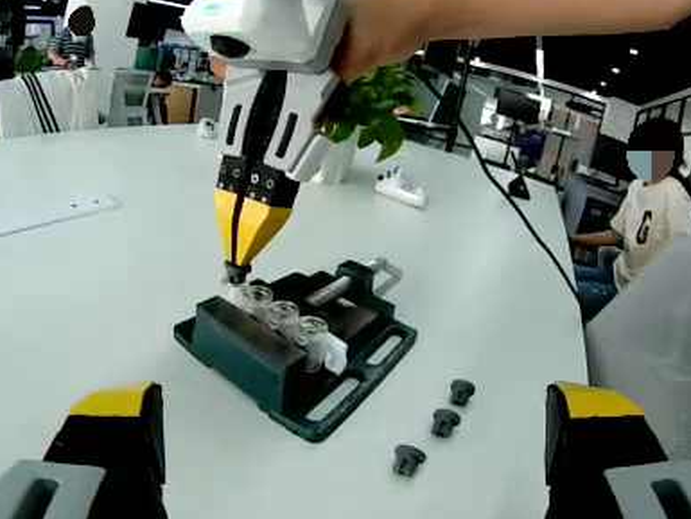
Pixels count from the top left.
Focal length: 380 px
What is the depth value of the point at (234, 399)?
24.1 centimeters
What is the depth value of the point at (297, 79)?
18.5 centimeters
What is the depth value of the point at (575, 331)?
43.8 centimeters
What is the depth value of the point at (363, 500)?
18.9 centimeters
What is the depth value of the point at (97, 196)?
50.1 centimeters
